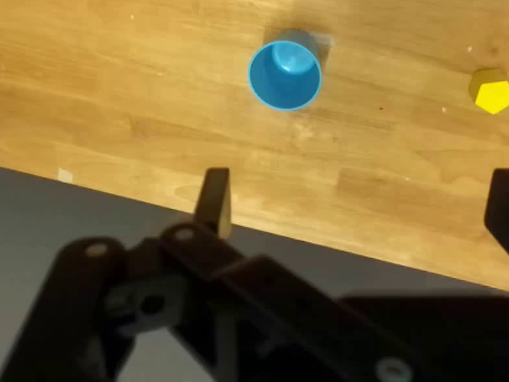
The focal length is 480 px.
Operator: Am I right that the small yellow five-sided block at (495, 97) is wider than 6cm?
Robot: nope
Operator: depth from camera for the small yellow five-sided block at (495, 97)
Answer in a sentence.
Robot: The small yellow five-sided block at (495, 97) sits 54.2cm from the camera.
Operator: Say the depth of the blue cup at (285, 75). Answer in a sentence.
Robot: Along the camera's viewing axis, the blue cup at (285, 75) is 59.7cm out.
